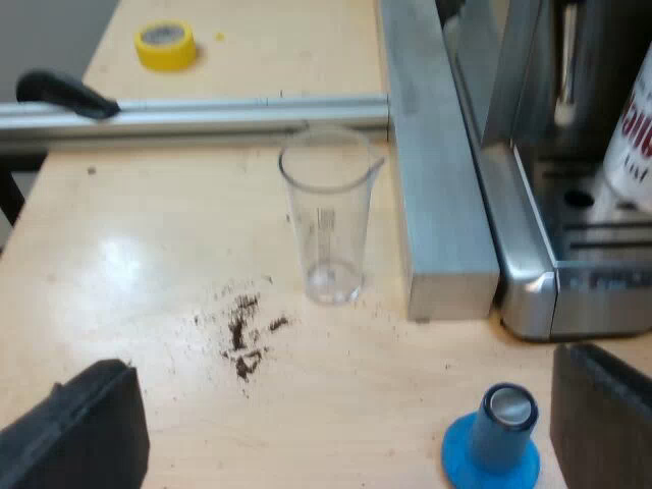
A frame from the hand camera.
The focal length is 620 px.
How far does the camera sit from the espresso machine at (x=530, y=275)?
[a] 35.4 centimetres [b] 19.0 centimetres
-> a
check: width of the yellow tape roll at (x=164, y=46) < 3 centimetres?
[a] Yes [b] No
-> b
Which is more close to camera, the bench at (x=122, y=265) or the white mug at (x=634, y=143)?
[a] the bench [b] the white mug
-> b
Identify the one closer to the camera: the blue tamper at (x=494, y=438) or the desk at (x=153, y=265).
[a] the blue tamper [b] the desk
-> a
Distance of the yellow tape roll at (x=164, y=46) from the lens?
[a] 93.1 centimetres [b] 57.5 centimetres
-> b
